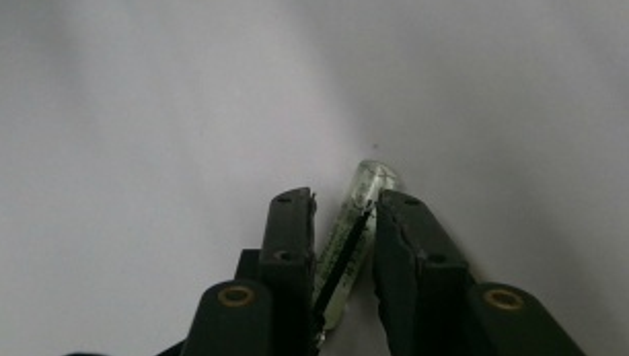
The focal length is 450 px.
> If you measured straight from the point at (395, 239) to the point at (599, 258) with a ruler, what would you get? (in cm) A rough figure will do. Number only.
7
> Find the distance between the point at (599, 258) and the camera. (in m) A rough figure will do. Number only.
0.11
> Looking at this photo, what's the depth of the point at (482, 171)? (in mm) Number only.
122
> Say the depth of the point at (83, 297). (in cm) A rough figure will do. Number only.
12
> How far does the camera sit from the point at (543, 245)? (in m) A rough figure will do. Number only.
0.11
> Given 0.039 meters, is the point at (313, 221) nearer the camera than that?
No
